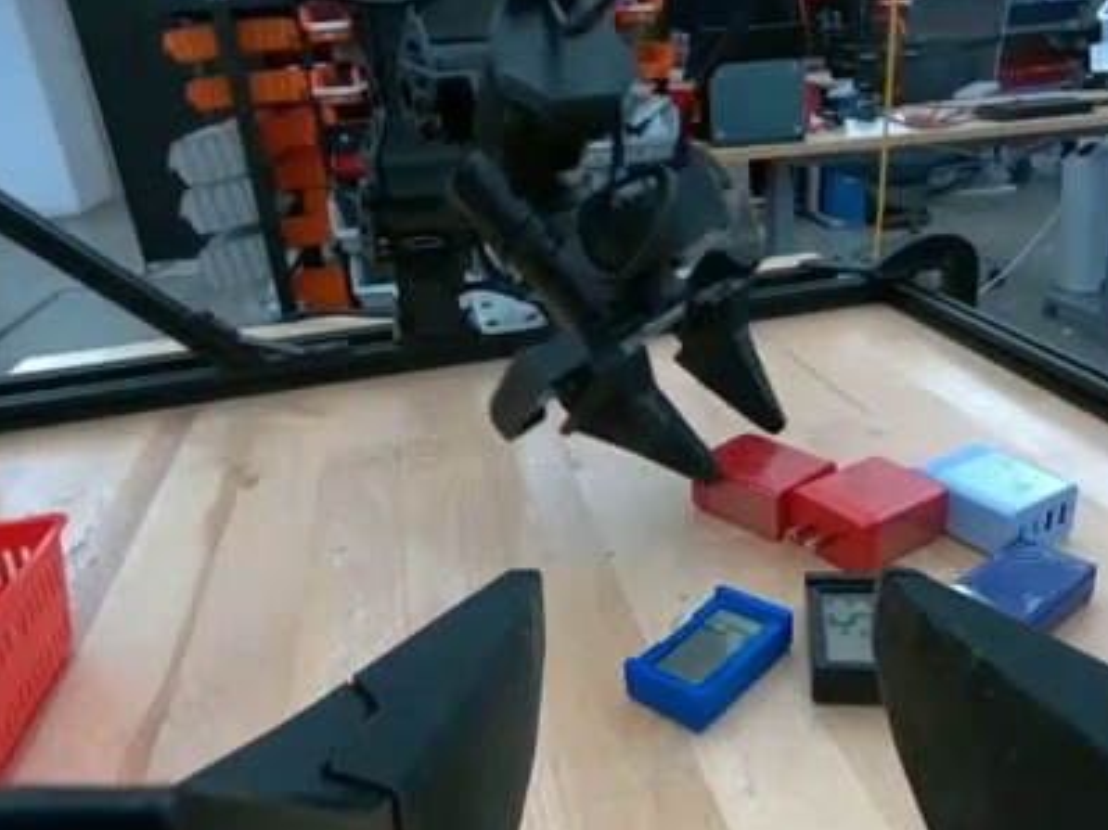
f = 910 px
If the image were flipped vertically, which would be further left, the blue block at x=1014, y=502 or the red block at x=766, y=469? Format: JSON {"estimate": "the red block"}
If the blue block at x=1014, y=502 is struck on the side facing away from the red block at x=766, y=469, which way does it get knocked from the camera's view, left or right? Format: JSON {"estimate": "left"}
